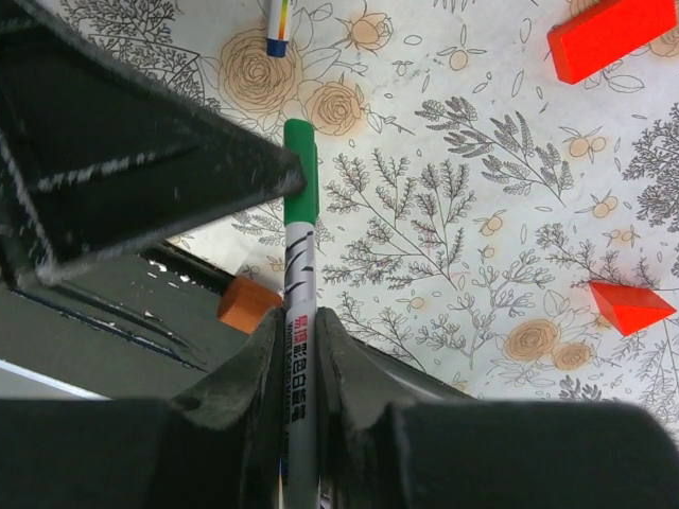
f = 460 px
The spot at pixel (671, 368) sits 376 mm from the camera.
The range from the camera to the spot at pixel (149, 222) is 127 mm.
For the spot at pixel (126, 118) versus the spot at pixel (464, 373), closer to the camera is the spot at pixel (126, 118).
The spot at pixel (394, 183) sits 260 mm from the camera.
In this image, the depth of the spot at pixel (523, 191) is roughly 274 mm.
